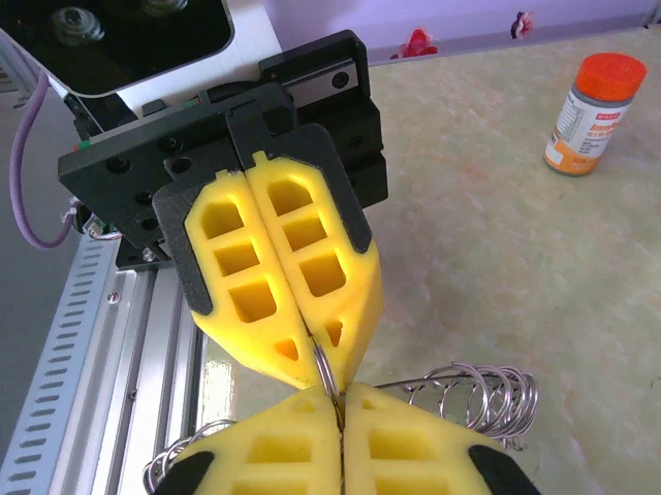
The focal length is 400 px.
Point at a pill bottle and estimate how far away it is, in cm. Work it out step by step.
Position in the image: (609, 77)
Opposite edges: (566, 100), (617, 125)
Span in the image = √((617 − 566)² + (125 − 100)²) = 57 px
True span ≈ 5.1 cm
Distance from the camera = focal length × true span / span in the image = 400 × 5.1 / 57 = 35.8 cm
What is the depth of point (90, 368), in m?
0.33
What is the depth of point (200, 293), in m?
0.10
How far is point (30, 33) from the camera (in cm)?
8.6
